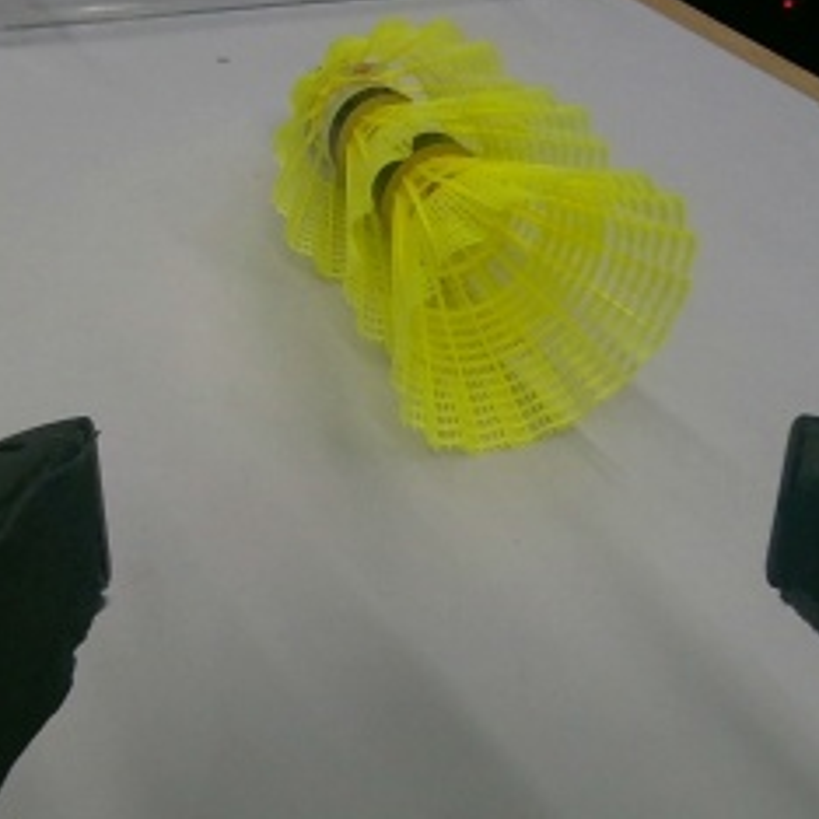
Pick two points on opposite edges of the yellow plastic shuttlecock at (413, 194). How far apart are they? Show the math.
Real size ≈ 11.0 cm
Opposite edges: (294, 88), (625, 384)
Apparent size = √((625 - 294)² + (384 - 88)²) = 444 px
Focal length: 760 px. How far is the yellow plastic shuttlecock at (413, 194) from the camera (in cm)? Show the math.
Distance from the camera = focal length · real size / apparent size = 760 · 11.0 / 444 = 18.8 cm
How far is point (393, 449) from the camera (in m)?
0.163
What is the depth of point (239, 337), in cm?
17.7
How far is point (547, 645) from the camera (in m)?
0.139
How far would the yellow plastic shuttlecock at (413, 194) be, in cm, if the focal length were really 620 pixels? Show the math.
Distance from the camera = focal length · real size / apparent size = 620 · 11.0 / 444 = 15.4 cm
